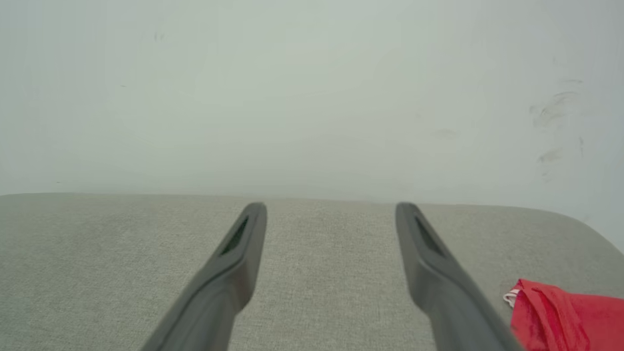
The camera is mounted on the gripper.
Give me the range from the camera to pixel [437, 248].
Close to 3.5in.
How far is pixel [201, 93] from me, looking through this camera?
Maybe 26.6in.
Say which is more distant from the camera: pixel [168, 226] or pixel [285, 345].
Pixel [168, 226] is the more distant one.
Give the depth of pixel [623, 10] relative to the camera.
19.8in or so.
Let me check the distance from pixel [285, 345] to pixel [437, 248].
9.3in or so.
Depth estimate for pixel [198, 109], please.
That's 27.2in.
